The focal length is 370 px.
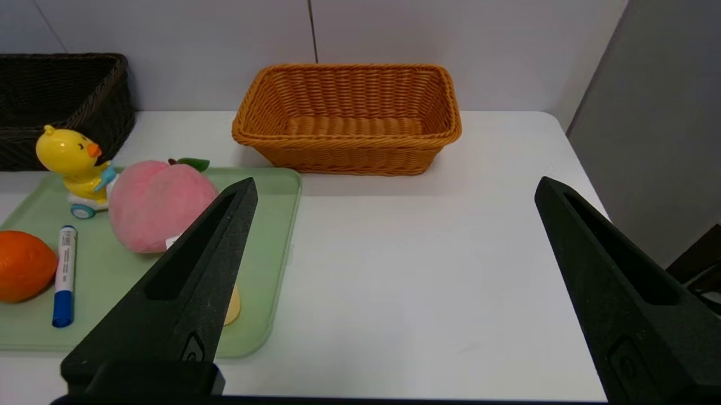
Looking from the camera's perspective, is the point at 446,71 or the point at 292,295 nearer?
the point at 292,295

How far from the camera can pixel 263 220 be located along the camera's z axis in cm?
47.3

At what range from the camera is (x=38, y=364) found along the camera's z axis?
358mm

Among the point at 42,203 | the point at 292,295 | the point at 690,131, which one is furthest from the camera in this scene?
the point at 690,131

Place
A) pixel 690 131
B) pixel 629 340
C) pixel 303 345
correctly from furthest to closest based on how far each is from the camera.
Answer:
pixel 690 131, pixel 303 345, pixel 629 340

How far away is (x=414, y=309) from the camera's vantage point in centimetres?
38.6

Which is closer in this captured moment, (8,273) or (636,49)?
(8,273)

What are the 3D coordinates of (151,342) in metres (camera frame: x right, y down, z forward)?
(-0.037, 0.024, 0.063)

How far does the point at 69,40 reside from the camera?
0.566 metres

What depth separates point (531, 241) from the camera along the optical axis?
43.9 centimetres

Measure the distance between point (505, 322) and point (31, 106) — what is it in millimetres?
819

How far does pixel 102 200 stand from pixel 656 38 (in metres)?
0.923

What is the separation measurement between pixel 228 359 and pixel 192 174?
0.678 ft

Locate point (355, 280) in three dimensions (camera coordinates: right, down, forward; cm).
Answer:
(-0.9, 8.5, 41.0)

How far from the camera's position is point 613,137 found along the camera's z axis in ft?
2.576

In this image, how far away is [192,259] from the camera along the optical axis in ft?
0.282

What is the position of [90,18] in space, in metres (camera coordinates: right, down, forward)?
(-0.408, -0.278, 0.540)

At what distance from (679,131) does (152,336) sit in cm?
99.1

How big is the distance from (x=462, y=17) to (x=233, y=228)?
53.1cm

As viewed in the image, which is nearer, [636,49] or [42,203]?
[42,203]

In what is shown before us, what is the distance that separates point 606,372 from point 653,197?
103.7 centimetres

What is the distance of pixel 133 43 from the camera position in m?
0.565

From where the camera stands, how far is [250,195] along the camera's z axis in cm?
11.2
